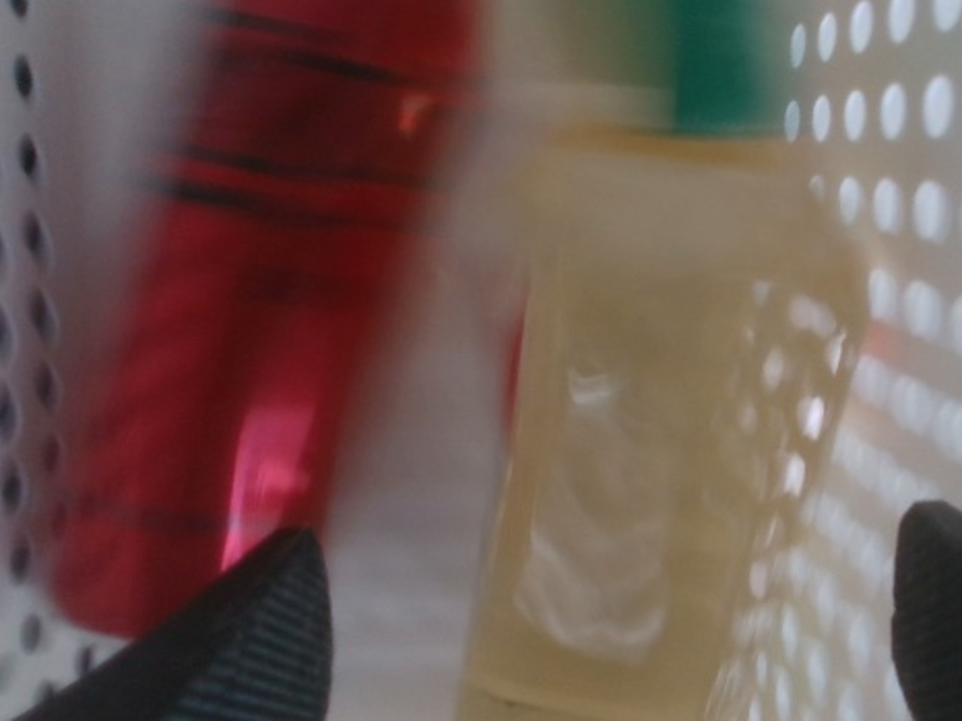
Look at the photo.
[INFO] fingertip aim correction toward the dustbin @ column 958, row 205: 82 millimetres right, then 25 millimetres up.
